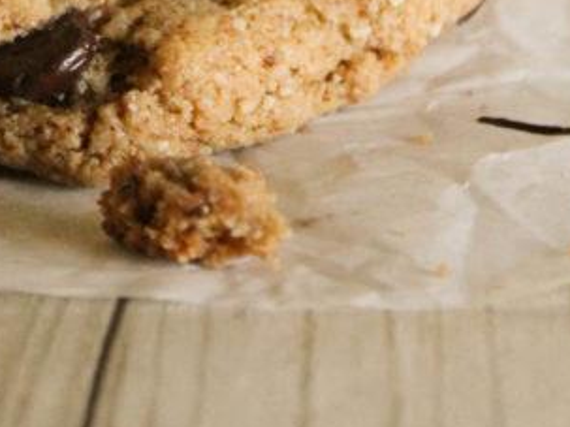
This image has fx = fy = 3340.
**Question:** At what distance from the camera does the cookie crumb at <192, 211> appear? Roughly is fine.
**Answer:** Depth: 26 centimetres.

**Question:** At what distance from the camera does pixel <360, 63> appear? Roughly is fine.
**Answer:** Depth: 28 centimetres.

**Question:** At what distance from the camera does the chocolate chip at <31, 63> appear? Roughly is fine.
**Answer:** Depth: 27 centimetres.

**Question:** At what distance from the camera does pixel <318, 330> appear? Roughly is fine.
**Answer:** Depth: 26 centimetres.

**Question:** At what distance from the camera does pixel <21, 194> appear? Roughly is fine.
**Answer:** Depth: 28 centimetres.

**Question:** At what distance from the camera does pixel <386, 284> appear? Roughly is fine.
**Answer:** Depth: 26 centimetres.

